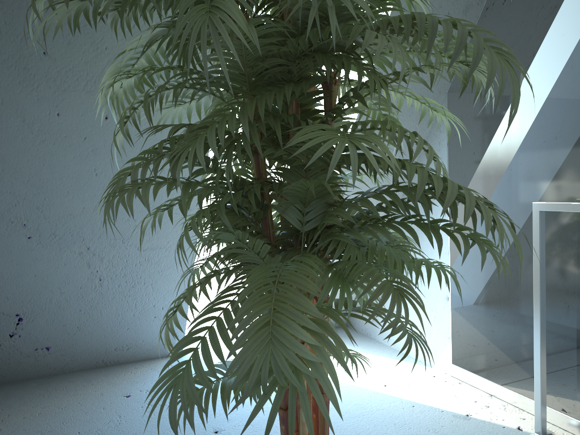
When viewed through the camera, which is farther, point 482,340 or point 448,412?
point 482,340

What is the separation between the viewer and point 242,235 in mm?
922

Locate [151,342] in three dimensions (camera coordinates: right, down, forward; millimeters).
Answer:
(-767, 695, 2781)

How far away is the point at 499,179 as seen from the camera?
2.10 metres

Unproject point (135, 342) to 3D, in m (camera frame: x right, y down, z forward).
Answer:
(-0.84, 0.68, 2.73)

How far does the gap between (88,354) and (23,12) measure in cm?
177

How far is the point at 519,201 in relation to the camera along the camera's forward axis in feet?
6.62

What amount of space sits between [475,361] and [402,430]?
1.89 ft

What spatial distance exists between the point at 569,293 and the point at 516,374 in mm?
453

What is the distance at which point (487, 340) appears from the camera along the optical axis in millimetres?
2219

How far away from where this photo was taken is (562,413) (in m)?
1.89

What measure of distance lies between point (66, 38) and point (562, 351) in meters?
2.07

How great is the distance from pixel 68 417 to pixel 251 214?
161 centimetres

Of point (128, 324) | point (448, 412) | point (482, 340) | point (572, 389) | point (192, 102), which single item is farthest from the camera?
point (128, 324)

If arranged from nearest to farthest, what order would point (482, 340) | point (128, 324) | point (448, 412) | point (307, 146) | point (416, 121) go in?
point (307, 146), point (448, 412), point (482, 340), point (416, 121), point (128, 324)

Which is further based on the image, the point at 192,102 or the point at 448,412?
the point at 448,412

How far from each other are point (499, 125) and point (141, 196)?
1.64m

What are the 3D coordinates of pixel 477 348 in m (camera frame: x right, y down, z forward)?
(0.85, 0.59, 2.28)

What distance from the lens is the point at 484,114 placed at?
2156 millimetres

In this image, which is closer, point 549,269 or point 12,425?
point 549,269

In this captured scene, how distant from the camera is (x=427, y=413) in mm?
2061

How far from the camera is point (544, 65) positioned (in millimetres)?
1874

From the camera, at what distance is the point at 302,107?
111 centimetres
